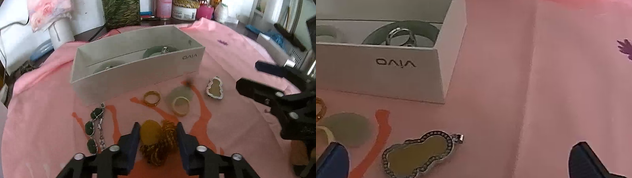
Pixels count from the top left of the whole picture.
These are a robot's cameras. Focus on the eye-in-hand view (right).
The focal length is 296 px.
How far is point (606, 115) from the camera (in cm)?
17.7
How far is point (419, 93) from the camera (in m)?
0.195
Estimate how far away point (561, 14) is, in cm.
26.5
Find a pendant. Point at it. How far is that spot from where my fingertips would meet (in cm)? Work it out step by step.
Where the fingertips would meet: pixel (460, 147), depth ≈ 12.9 cm
Pendant: pixel (420, 159), depth ≈ 16.1 cm
Forward = object depth − fingertip depth = 16.1 − 12.9 = 3.2 cm
Right of the fingertips ≈ -2.2 cm
Down from the fingertips ≈ 1.6 cm
Distance = √(forward² + right² + down²) = √(3.2² + (-2.2)² + 1.6²) = 4.2 cm
